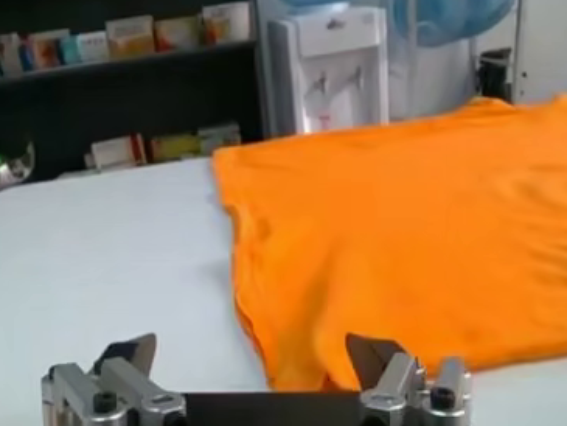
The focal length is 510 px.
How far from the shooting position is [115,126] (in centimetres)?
181.9

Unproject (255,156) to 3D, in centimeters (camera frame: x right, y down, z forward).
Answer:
(-3.5, -6.7, 60.8)

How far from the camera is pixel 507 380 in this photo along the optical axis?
0.251 meters

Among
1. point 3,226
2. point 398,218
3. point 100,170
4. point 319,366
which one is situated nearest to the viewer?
point 319,366

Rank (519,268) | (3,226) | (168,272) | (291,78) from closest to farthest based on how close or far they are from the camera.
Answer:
(519,268)
(168,272)
(3,226)
(291,78)

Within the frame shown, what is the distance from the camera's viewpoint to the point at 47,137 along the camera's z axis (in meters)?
1.791

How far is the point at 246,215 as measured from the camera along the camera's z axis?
438 millimetres

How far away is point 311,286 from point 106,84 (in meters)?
1.636

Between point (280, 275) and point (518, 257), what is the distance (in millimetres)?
155

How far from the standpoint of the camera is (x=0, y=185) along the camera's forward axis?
1586mm

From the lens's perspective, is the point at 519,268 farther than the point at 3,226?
No

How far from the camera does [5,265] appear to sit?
1.354 ft

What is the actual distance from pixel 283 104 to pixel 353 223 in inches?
51.40

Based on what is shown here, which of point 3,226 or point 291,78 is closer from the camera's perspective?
point 3,226

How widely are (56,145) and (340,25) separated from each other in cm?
108.3

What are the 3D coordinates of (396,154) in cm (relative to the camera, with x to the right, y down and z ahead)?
(11.9, -6.2, 55.9)

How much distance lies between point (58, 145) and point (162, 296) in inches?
65.78

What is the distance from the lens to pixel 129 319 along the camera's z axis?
322 millimetres

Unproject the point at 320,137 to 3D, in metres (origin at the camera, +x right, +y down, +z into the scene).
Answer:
(0.044, -0.093, 0.643)

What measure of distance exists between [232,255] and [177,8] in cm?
158.2

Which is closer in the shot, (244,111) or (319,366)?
(319,366)

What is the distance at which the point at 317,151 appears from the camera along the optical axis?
593mm

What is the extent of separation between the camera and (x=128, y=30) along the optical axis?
1.630 m
